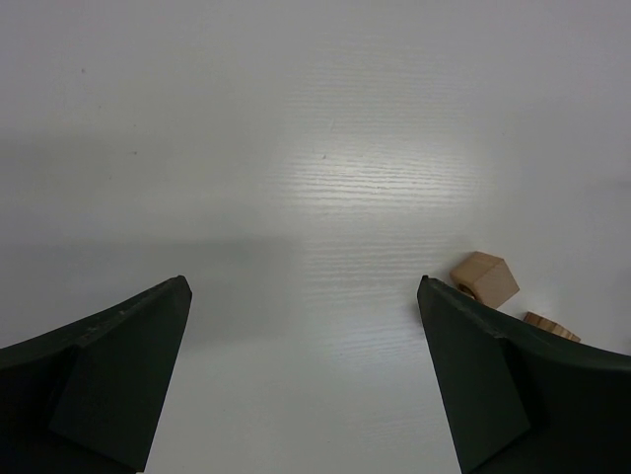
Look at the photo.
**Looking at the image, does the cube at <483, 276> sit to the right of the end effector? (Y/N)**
Y

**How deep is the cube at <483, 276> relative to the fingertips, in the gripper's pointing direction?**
Around 0.069 m forward.

